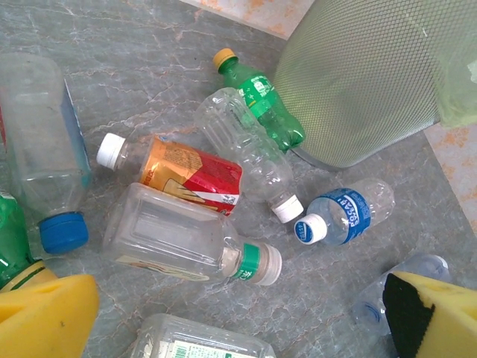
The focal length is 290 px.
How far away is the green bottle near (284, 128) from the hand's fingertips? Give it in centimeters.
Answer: 29 centimeters, roughly.
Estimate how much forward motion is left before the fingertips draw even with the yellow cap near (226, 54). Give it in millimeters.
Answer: About 350 millimeters along the axis.
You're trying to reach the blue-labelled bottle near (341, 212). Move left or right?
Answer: Right, as far as I can tell.
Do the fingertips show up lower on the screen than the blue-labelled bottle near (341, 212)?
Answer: Yes.
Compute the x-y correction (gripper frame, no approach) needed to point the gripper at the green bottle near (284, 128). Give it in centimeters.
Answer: In the gripper's frame, pointing the fingers straight at the green bottle near (284, 128) calls for a shift of 5 centimeters right and 3 centimeters down.
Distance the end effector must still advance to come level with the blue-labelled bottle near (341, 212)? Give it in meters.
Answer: Looks like 0.21 meters.
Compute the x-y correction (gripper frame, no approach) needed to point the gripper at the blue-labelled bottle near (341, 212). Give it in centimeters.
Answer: Move the gripper 12 centimeters right and 11 centimeters down.
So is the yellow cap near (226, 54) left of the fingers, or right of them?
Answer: Left, that's it.
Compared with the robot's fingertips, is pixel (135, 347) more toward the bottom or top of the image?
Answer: Pixel (135, 347) is nearer the bottom of the image than the robot's fingertips.
